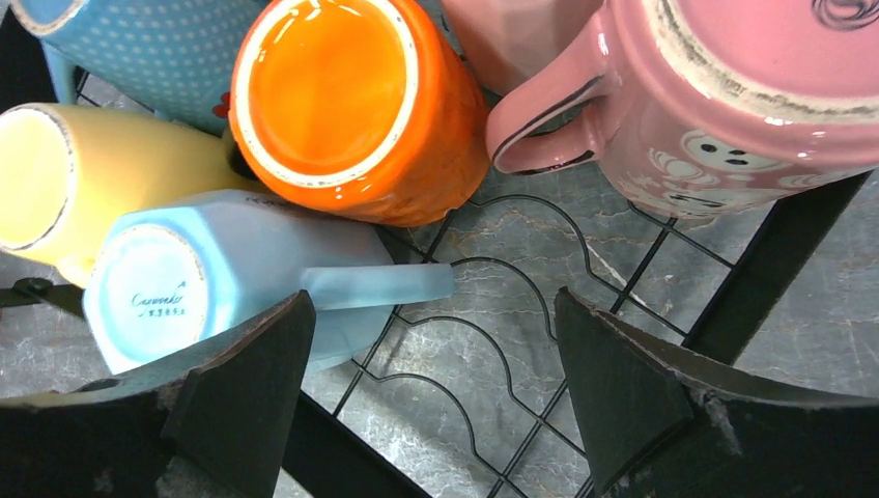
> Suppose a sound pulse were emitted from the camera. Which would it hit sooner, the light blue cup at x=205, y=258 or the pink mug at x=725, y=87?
the pink mug
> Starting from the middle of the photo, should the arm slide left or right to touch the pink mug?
right
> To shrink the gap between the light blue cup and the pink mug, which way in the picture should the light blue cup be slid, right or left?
right
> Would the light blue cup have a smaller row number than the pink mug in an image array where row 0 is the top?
no
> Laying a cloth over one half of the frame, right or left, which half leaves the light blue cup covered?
left
